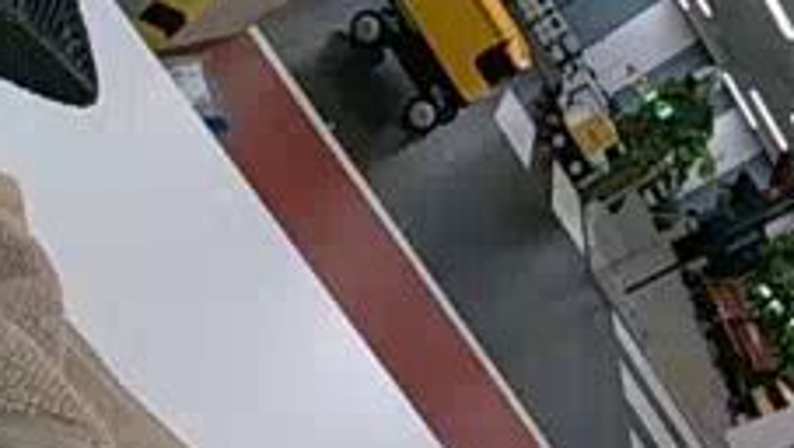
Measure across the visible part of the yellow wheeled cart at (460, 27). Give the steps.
Physical span ~ 60.2 cm
Edges: (404, 64), (501, 2)
Span in pixels = sqrt((501 - 404)**2 + (64 - 2)**2) = 115 px
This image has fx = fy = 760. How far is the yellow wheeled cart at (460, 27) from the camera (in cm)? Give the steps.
Depth = focal length * physical span / span in pixels = 760 * 60.2 / 115 = 397.8 cm
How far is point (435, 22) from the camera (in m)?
3.91
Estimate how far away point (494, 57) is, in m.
3.89
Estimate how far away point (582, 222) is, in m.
7.76
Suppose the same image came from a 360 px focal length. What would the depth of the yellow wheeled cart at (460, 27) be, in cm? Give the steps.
Depth = focal length * physical span / span in pixels = 360 * 60.2 / 115 = 188.5 cm
